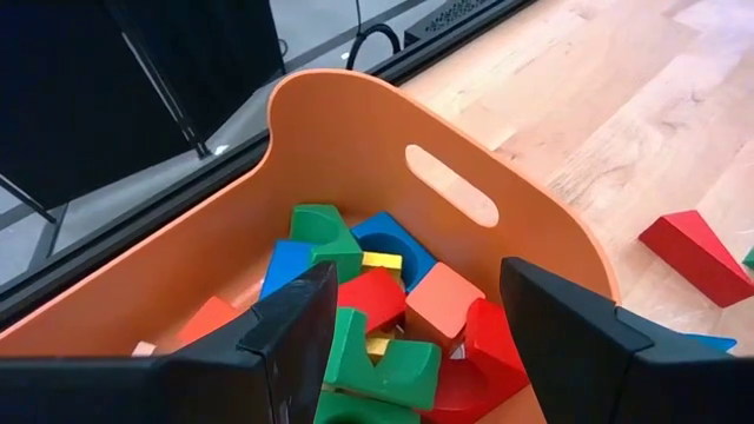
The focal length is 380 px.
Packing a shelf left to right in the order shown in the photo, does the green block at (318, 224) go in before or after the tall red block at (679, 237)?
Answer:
before
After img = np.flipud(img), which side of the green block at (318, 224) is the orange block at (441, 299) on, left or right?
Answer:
right
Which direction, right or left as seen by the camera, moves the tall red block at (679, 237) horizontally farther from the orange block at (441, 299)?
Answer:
right
